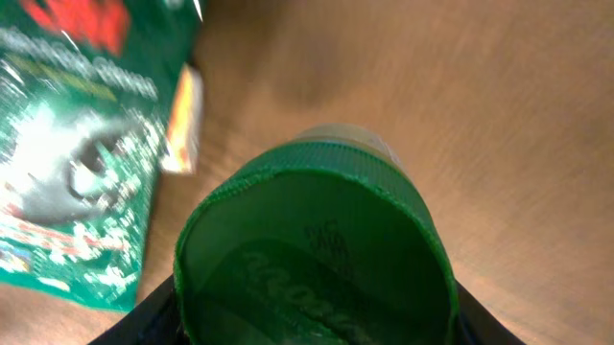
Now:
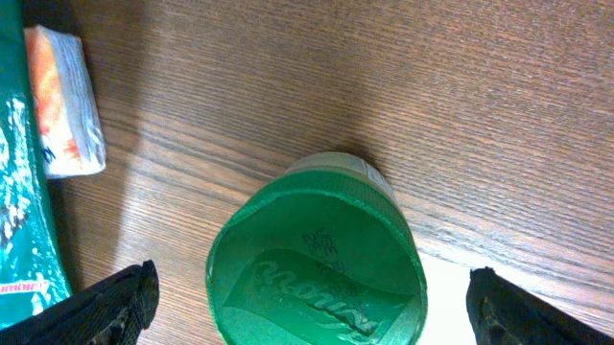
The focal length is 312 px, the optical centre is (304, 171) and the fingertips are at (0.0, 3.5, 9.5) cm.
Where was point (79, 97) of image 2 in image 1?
[194, 120]
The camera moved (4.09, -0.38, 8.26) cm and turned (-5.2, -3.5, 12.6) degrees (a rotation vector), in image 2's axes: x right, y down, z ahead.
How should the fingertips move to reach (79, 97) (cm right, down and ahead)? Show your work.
Same point in image 1: (194, 120)
Lens distortion: small
With the camera's turn undone = (194, 120) rotated by (5.2, 3.5, -12.6) degrees = (202, 115)
Shift in x = 202 - 79 = 123 px
Pixels from centre = 202 - 304 = -102 px
Depth = (focal length · move right - pixels from centre · move ahead) / shift = (312 · 4.09 - (-102) · 8.26) / 123 = (1276.08 - (-842.52)) / 123 = 2118.6 / 123 = 17.2 cm
Right of the camera ≈ -12.6 cm
Down from the camera ≈ -4.1 cm
Offset = (right, down, depth) - fingertips = (-12.6, -4.1, 17.2) - (0.0, 3.5, 9.5) = (-12.6, -7.6, 7.7) cm
Would closing now pinch that exact spot? no
